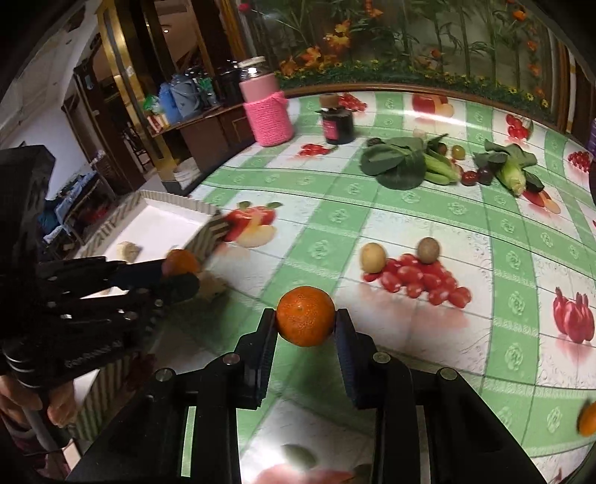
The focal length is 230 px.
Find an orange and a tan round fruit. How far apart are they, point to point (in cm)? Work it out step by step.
Orange: pixel (305, 315), depth ≈ 10.4 cm
Tan round fruit: pixel (373, 256), depth ≈ 17.4 cm
Difference in the image plane ≈ 6.0 cm
Depth difference = 17.4 − 10.4 = 7.0 cm
Total distance = √(difference in the image plane² + depth difference²) = √(6.0² + 7.0²) = 9.2 cm
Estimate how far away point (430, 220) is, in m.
0.209
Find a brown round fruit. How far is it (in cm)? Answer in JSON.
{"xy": [429, 249], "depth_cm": 16.5}
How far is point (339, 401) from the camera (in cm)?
12.6
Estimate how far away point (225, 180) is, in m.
0.356
